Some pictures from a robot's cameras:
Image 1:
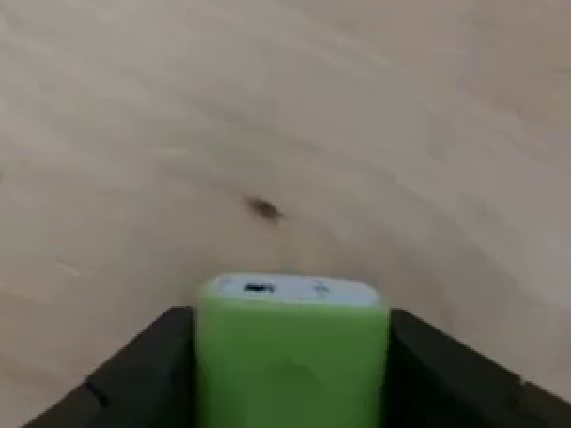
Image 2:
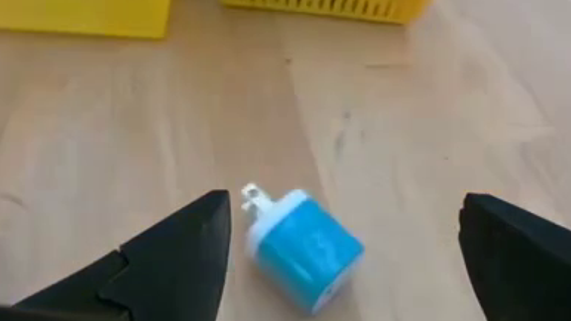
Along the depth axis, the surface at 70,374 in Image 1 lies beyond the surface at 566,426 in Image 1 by 4.7 cm.
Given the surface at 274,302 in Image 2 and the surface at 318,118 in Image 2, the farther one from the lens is the surface at 318,118 in Image 2.
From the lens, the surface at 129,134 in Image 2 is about 22.6 cm away.
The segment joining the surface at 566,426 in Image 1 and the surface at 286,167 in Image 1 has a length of 6.7 cm.
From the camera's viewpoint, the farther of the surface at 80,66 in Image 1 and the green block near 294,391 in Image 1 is the surface at 80,66 in Image 1.
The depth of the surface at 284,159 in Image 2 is 22.6 cm.
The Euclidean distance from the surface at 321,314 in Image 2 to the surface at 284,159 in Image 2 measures 7.4 cm.
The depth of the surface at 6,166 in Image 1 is 10.8 cm.
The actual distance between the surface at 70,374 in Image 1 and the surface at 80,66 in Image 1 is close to 5.9 cm.
